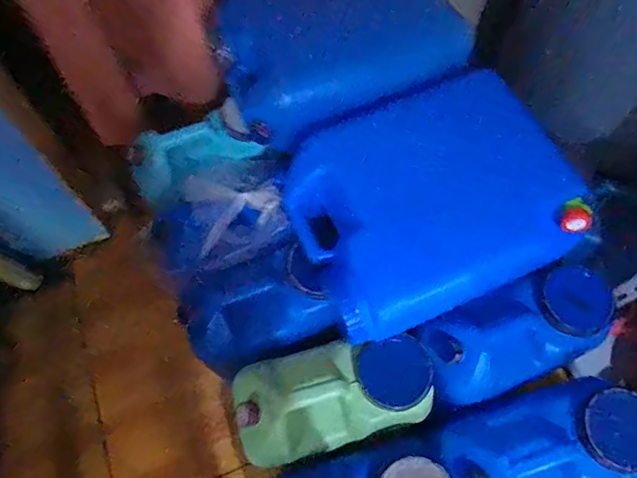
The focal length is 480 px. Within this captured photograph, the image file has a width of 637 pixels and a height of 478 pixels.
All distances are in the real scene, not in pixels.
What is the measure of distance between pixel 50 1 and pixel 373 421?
3.311 ft

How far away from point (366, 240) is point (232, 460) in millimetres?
599

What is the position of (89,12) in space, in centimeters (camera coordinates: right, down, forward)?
(-48.7, -48.2, 101.0)

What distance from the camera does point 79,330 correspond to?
44.85 inches

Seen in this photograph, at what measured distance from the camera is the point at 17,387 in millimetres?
1052

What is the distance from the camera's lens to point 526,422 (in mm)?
742

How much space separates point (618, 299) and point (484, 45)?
1.964ft

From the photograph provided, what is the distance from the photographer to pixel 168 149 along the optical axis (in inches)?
37.32

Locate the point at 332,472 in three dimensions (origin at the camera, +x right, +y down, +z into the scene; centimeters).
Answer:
(2.2, 36.6, 74.3)

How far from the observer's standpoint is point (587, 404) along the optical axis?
2.372 feet

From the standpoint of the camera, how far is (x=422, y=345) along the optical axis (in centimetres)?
75.5

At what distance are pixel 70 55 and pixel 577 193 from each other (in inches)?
40.90

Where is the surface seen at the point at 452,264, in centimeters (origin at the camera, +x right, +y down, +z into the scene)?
(21.0, 3.9, 74.7)

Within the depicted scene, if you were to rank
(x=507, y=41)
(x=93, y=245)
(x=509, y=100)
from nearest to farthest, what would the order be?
1. (x=509, y=100)
2. (x=507, y=41)
3. (x=93, y=245)

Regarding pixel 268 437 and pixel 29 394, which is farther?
pixel 29 394

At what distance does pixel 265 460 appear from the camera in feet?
2.40

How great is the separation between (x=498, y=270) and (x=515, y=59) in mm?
535

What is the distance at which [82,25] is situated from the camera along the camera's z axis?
40.12 inches

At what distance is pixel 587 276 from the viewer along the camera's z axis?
2.576 feet

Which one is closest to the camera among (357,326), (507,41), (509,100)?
(357,326)

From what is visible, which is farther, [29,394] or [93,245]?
[93,245]

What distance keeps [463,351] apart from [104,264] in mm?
908

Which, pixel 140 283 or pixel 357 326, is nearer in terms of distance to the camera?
pixel 357 326
